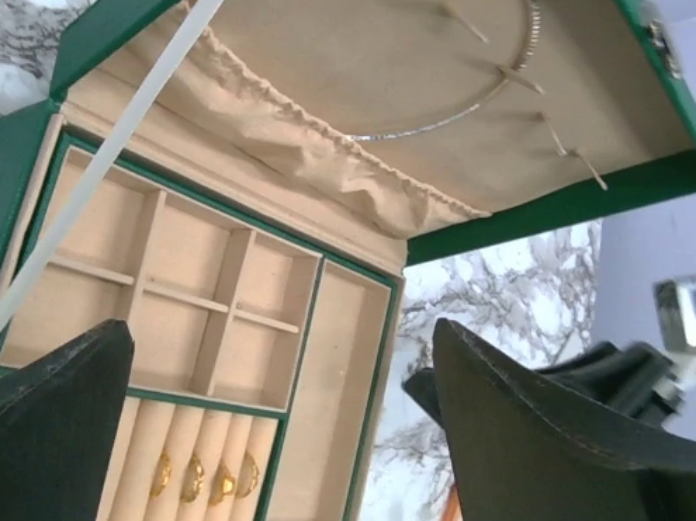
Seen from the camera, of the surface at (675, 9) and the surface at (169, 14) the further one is the surface at (675, 9).
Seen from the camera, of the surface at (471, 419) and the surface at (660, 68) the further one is the surface at (660, 68).
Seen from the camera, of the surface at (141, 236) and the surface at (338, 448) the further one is the surface at (338, 448).
